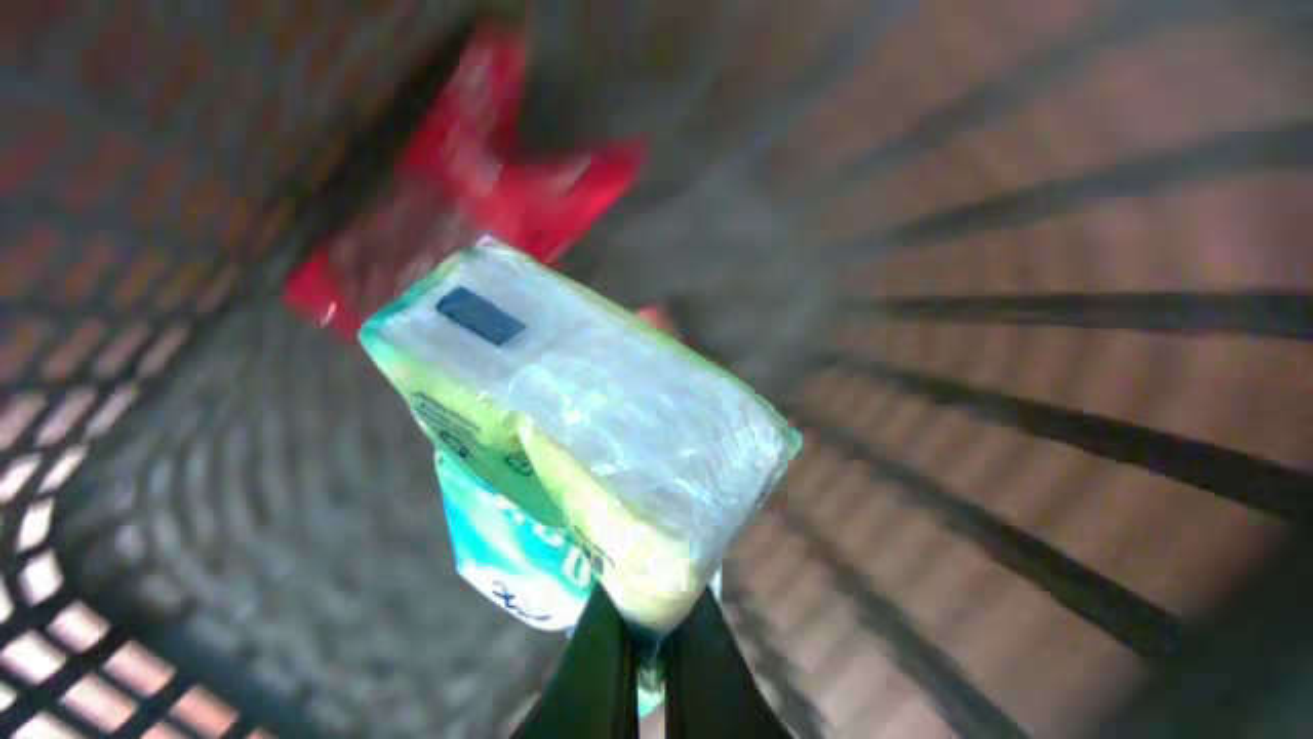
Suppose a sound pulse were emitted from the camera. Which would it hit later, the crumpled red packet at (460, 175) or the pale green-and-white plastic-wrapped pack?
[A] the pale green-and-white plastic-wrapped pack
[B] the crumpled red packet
[B] the crumpled red packet
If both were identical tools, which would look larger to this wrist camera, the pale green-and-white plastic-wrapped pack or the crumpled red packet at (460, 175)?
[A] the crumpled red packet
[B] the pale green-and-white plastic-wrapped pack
[B] the pale green-and-white plastic-wrapped pack
